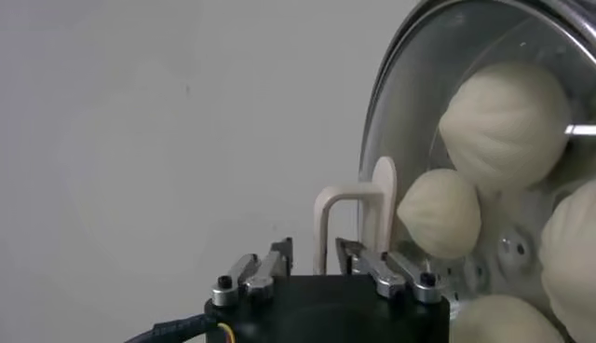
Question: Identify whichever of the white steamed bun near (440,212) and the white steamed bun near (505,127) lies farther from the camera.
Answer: the white steamed bun near (440,212)

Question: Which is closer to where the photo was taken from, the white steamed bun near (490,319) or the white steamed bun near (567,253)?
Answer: the white steamed bun near (567,253)

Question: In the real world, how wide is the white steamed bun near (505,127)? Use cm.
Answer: 6.3 centimeters

